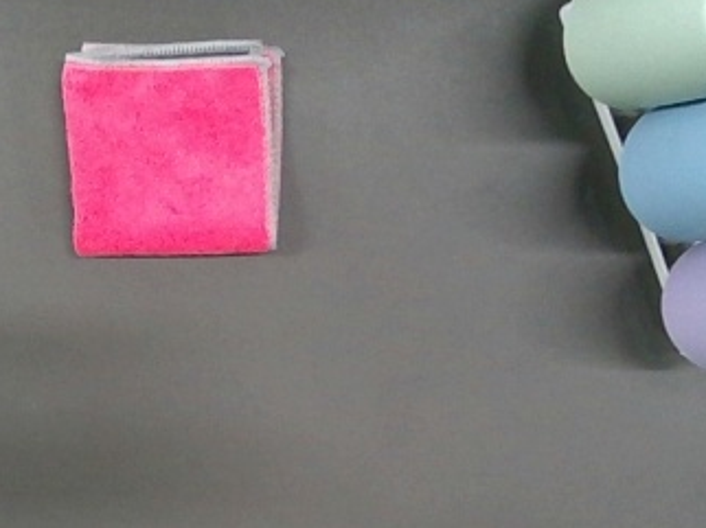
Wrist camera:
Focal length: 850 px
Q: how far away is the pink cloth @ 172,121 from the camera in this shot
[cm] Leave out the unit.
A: 48.6
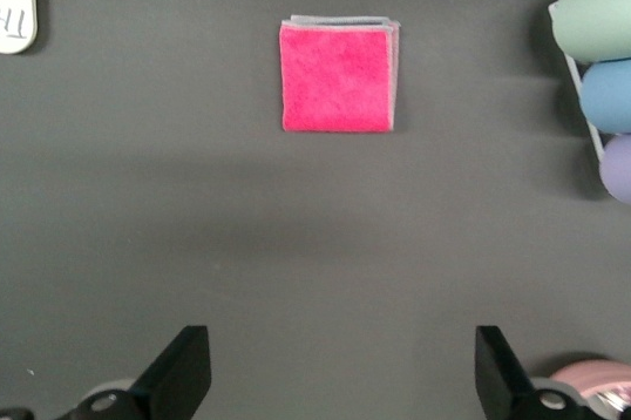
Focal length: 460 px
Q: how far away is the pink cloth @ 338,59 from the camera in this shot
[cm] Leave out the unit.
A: 47.9
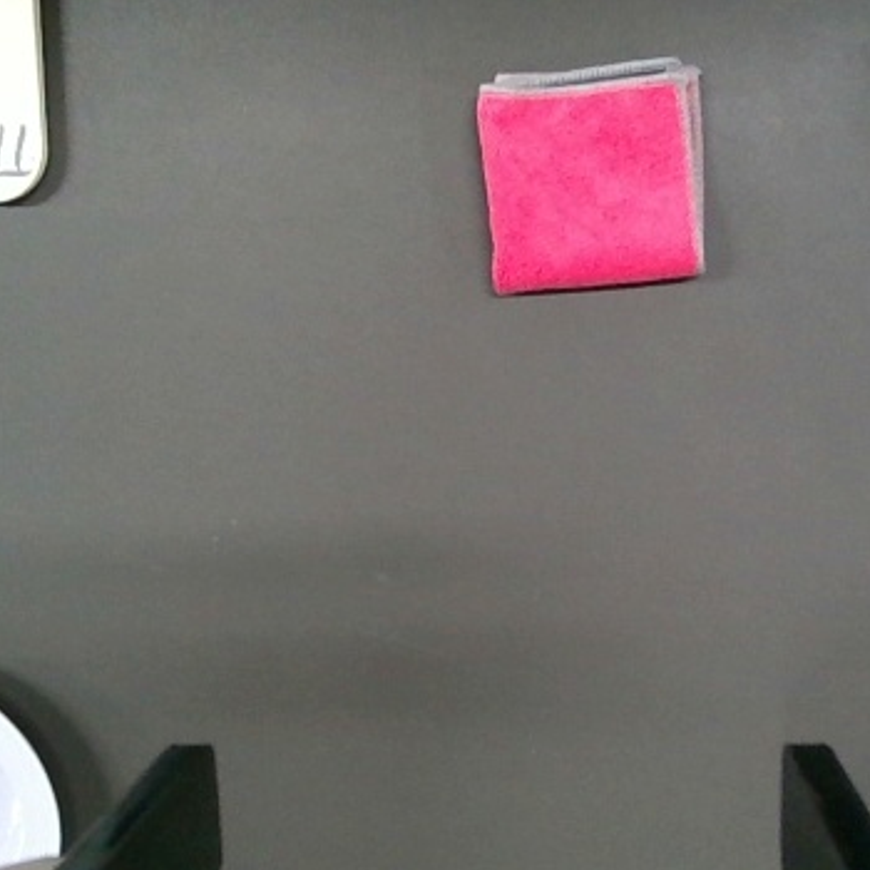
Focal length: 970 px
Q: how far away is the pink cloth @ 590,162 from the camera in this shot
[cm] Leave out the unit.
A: 53.8
